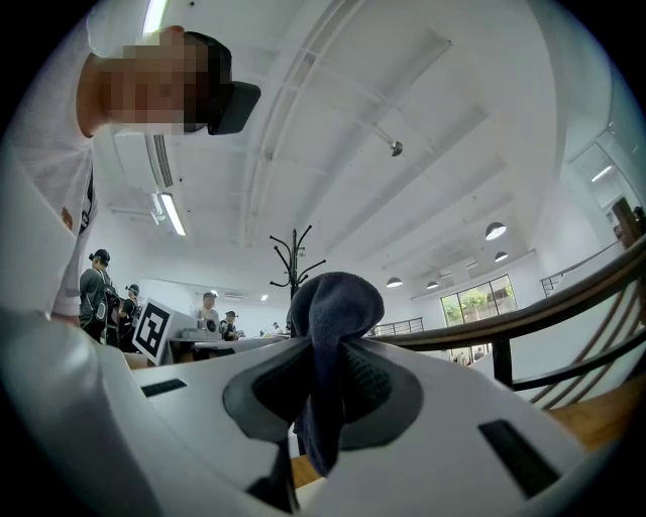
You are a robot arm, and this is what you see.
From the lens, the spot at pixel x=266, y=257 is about 17.8 feet away.
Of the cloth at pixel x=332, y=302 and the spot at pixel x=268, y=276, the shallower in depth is the cloth at pixel x=332, y=302.
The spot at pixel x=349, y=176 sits 10.7 feet from the camera.
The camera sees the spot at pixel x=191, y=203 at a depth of 10.2 feet.
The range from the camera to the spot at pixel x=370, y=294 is 0.4 feet.
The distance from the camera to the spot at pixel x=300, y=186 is 11.1 feet.
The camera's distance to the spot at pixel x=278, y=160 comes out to 8.9 feet.
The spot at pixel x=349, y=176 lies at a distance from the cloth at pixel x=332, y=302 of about 12.5 feet.
